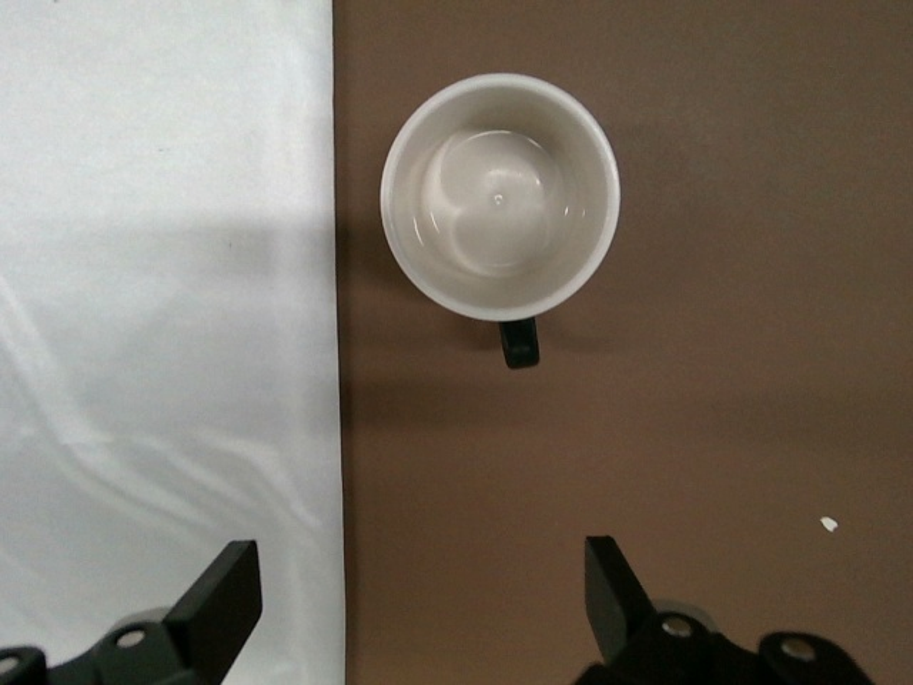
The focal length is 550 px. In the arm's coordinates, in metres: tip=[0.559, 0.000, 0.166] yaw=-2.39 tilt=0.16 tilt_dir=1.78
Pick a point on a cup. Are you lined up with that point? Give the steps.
Cup: pixel (500, 186)
Where the gripper would land: (462, 373)
Error right in the image: about 0.022 m
Error up in the image: about 0.107 m
Image right, in the arm's axes = (cos(yaw), sin(yaw)) = (cos(-2.39), sin(-2.39)) = (-0.731, -0.683)
Image up, in the arm's axes = (-sin(yaw), cos(yaw)) = (0.683, -0.731)
Move = error right * image right + error up * image up = 0.022 * (-0.731, -0.683) + 0.107 * (0.683, -0.731) = (0.057, -0.093) m
Target = tip + move = (0.559, 0.000) + (0.057, -0.093) = (0.616, -0.093) m
Length of the move = sqrt(0.057^2 + (-0.093)^2) = 0.109 m
Lined up (within 0.02 m)? 0.109 >= 0.02, so no
